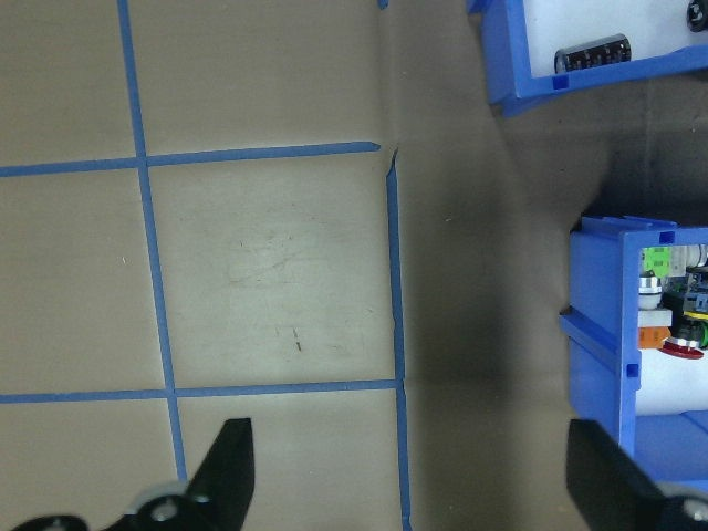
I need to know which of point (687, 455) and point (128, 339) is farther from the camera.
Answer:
point (128, 339)
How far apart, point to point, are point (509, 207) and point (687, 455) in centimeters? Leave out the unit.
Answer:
27.5
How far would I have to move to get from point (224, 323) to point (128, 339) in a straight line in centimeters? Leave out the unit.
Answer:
10.3
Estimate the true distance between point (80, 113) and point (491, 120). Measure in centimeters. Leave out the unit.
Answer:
39.5
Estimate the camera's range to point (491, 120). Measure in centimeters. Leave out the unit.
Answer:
47.9
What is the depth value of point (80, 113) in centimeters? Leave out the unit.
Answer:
49.6
